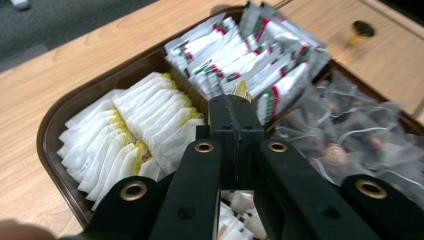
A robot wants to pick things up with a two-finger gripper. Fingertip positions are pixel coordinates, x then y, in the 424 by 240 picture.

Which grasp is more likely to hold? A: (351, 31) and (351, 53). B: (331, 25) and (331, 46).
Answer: A

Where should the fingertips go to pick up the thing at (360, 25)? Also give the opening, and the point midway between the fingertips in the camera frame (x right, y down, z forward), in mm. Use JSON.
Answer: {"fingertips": [[333, 35], [370, 46]], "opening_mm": 54, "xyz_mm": [205, -116, 317]}

